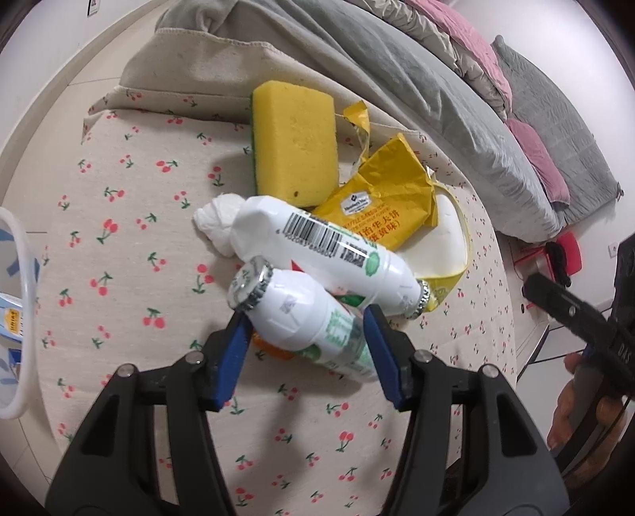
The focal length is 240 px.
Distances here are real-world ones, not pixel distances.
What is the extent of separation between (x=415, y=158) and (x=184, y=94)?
0.593 ft

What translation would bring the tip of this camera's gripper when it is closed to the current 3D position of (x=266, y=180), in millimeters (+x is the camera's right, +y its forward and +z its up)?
(-24, 11, 77)

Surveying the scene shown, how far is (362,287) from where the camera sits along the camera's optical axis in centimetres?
11.6

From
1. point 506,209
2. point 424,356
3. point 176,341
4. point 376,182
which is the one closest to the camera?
point 424,356

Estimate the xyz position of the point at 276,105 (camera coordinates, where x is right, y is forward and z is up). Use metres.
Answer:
(-0.019, 0.128, 0.086)

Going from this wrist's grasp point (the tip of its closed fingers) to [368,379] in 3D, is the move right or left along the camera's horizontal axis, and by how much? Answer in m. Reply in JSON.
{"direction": "right", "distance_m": 0.036}

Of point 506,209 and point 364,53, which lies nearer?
point 364,53

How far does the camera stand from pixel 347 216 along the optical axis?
160mm

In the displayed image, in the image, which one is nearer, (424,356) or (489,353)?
(424,356)

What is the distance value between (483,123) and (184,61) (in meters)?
0.509

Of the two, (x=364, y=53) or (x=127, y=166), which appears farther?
(x=364, y=53)

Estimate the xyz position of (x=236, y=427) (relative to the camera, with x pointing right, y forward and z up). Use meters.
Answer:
(-0.043, 0.114, -0.107)

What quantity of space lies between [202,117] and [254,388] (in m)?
0.210

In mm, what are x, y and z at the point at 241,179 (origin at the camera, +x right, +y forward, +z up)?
(-50, 175, 53)

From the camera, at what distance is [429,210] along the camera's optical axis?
147 millimetres

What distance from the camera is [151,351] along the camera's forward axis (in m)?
0.110

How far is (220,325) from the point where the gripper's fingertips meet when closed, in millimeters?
53

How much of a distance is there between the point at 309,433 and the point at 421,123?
1.072 feet

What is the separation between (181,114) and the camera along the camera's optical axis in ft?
0.540

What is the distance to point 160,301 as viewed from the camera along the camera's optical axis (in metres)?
0.123

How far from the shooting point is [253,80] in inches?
5.82

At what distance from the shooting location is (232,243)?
128 mm

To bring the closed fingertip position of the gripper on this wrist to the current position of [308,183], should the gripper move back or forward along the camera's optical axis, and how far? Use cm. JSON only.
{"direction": "forward", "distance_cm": 2.2}

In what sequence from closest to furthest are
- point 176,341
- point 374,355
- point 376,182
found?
point 374,355
point 176,341
point 376,182

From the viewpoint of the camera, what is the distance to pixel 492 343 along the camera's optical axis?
24.5 centimetres

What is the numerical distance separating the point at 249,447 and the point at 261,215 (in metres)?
0.140

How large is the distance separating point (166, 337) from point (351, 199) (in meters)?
0.146
